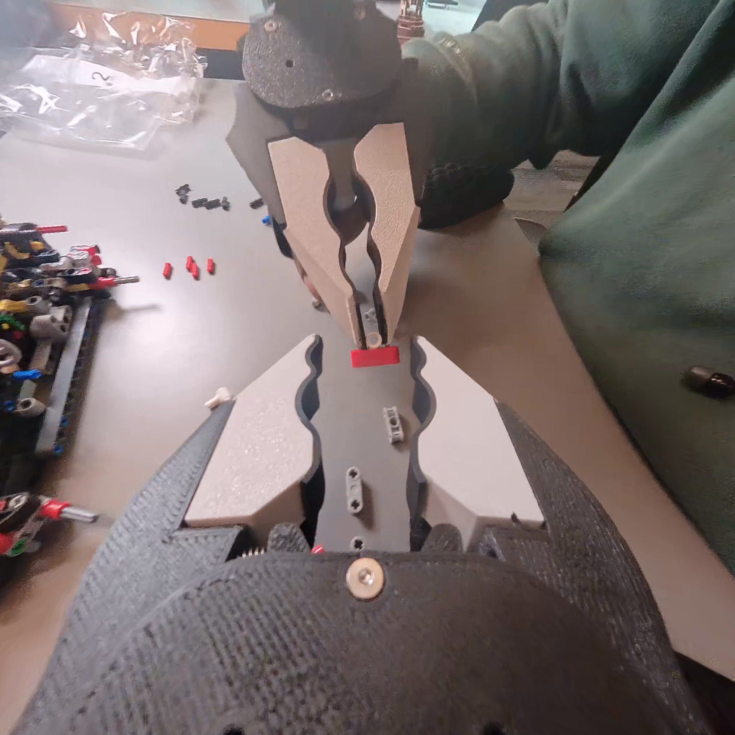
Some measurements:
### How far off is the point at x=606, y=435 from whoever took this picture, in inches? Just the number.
8.2

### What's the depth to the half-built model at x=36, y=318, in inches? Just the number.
7.3

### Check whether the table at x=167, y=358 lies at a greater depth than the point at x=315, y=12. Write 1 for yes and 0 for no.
1

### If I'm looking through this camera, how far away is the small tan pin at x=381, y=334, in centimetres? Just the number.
14.6

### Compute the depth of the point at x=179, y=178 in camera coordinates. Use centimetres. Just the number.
33.3

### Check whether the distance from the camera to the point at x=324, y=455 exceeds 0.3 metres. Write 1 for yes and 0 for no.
0

